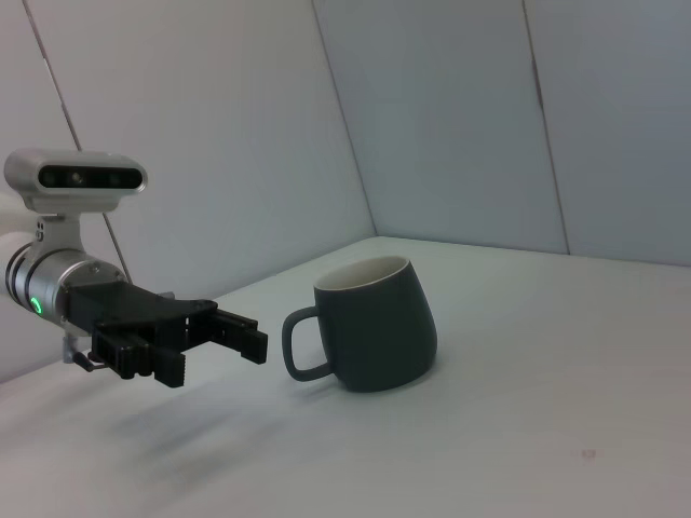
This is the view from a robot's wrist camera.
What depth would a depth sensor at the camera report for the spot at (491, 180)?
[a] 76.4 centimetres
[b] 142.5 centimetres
[a] 76.4 centimetres
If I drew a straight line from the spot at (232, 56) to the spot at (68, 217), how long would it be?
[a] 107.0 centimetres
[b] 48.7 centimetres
[b] 48.7 centimetres
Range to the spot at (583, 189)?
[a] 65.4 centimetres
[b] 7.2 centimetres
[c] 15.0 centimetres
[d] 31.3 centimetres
[a] 65.4 centimetres
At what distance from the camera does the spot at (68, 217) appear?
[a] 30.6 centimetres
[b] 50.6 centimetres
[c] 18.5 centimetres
[b] 50.6 centimetres
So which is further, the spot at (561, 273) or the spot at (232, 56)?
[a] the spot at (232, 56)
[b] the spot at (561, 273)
[a] the spot at (232, 56)
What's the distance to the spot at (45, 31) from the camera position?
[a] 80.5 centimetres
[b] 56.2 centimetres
[a] 80.5 centimetres
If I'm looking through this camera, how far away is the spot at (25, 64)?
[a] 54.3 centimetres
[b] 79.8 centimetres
[b] 79.8 centimetres
